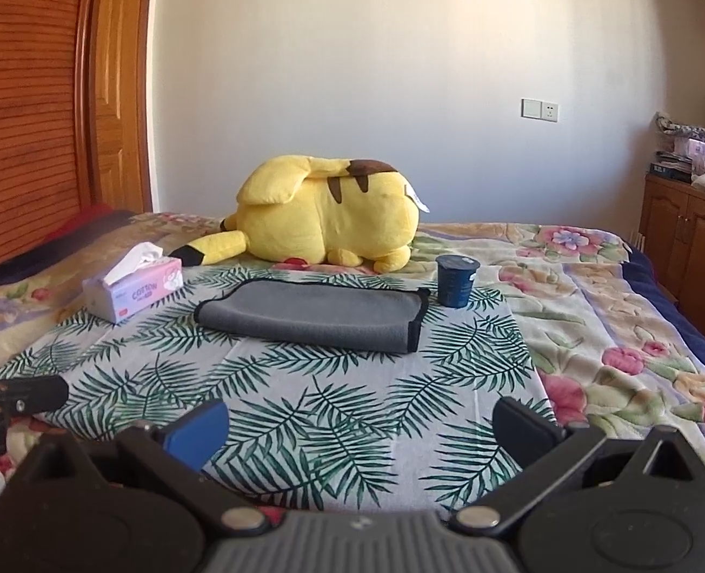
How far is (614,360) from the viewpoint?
47.5 centimetres

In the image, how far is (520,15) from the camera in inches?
53.15

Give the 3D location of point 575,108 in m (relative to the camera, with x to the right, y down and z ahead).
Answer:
(0.979, -0.806, 1.453)

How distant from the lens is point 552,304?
0.647m

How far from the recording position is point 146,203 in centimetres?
191.7

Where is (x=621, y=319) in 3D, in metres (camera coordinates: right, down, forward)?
(0.476, 0.053, 0.592)

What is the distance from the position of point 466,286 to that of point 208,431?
20.42 inches

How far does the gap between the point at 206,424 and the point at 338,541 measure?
0.070 meters

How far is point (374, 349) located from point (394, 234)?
0.360 meters

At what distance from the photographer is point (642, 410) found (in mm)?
368

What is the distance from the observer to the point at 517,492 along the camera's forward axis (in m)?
0.060

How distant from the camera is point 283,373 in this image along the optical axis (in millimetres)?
424

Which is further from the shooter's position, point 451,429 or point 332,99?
point 332,99

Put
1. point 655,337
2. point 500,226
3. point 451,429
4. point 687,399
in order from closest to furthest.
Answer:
point 451,429, point 687,399, point 655,337, point 500,226

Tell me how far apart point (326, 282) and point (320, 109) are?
4.223 feet

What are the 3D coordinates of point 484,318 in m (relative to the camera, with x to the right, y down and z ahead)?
(0.192, 0.046, 0.561)

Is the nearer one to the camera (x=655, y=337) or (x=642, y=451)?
(x=642, y=451)

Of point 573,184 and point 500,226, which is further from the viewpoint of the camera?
point 573,184

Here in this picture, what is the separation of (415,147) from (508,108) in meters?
0.456

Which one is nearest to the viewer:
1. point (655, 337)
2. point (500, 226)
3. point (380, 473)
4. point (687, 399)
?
point (380, 473)

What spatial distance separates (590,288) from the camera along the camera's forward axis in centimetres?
71.9

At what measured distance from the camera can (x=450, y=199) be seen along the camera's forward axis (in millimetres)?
1730

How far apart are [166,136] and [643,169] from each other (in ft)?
7.827
